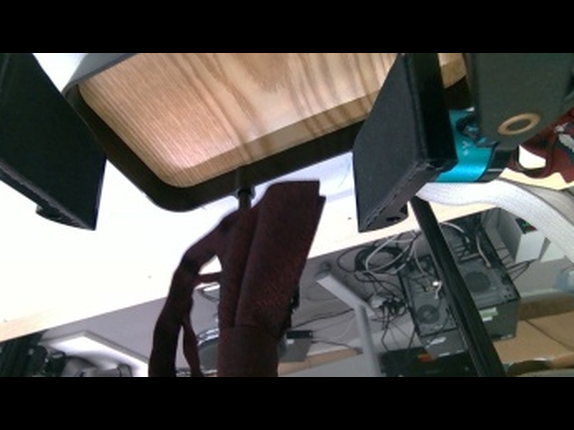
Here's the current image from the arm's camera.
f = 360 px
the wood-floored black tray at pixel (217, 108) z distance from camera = 0.7 ft
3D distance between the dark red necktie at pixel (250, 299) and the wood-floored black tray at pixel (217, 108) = 0.4 ft
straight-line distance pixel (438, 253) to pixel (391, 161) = 0.3 ft
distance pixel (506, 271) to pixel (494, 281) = 0.2 ft
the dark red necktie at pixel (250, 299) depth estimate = 0.4 ft
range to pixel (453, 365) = 7.6 ft
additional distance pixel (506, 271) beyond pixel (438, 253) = 3.6 ft
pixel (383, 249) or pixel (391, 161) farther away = pixel (383, 249)
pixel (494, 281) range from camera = 4.0 ft
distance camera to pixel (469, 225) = 4.3 ft
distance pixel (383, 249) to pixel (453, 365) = 4.4 ft
